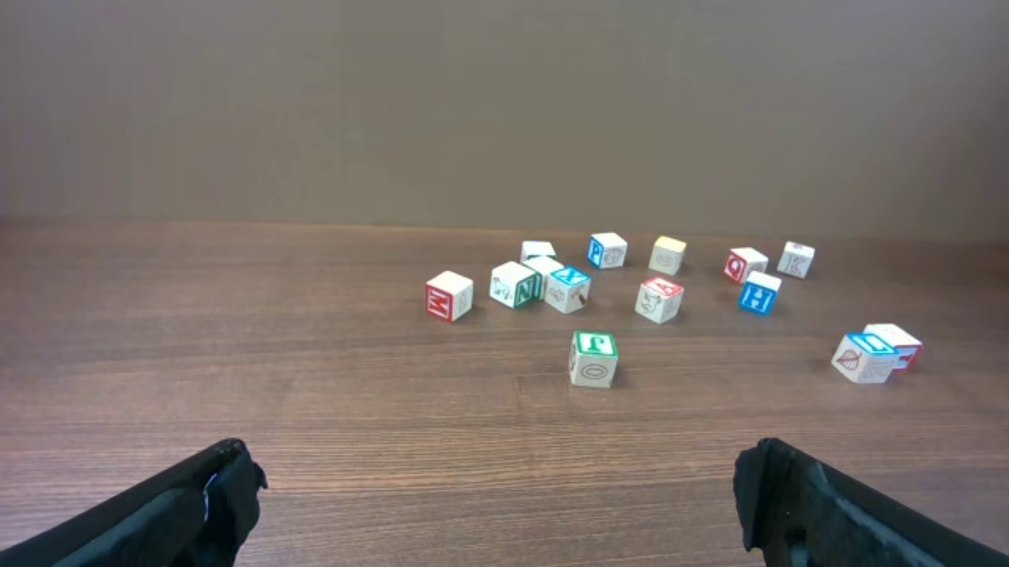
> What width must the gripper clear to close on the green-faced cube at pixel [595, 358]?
3.4 cm.
